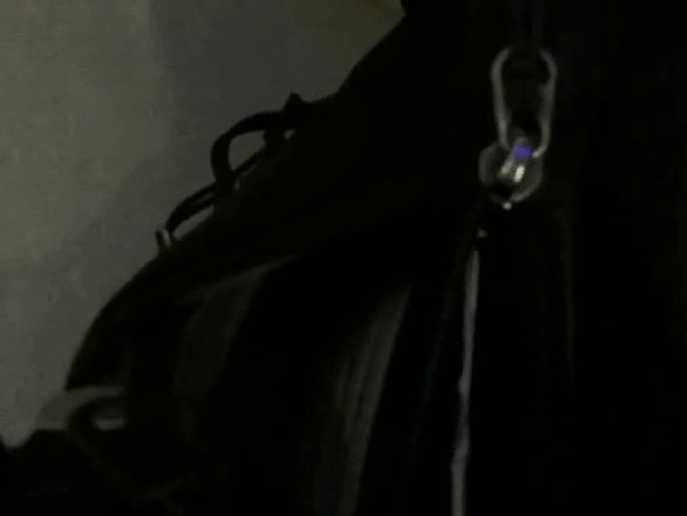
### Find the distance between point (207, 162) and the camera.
33.9 centimetres.

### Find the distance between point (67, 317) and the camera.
26.9 centimetres.

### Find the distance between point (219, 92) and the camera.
36.4 centimetres.

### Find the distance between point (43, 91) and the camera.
31.2 centimetres.

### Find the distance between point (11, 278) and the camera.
26.5 centimetres.

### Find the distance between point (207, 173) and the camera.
33.6 centimetres.

